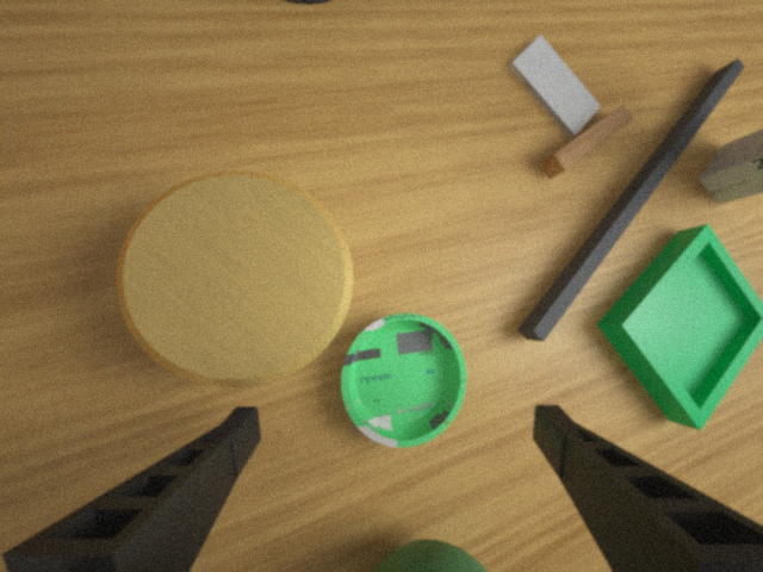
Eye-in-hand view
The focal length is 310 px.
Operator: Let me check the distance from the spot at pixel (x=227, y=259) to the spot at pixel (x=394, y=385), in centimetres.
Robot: 9.8
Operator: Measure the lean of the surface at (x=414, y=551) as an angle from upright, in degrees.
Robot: 15
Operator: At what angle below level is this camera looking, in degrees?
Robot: 75
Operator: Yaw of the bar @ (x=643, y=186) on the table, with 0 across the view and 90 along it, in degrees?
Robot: 47
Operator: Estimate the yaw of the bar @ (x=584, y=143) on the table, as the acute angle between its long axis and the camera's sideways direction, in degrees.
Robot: 37
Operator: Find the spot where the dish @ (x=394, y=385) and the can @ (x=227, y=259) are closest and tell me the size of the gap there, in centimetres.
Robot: 1.1
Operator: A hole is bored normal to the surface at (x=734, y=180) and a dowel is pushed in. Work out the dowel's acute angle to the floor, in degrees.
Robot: 0
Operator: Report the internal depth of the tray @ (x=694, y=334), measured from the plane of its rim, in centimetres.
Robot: 0.8
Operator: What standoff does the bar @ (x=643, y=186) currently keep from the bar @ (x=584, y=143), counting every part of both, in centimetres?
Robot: 3.3
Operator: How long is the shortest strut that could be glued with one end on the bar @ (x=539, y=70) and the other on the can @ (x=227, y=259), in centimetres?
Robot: 16.2
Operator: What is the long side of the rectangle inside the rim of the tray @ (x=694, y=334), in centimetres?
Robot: 8.5
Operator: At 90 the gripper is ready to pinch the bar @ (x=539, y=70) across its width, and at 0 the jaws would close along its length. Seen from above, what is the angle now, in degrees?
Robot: 44
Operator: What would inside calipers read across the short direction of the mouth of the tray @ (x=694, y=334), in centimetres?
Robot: 6.6
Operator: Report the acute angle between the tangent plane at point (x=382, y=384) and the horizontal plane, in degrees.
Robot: 0
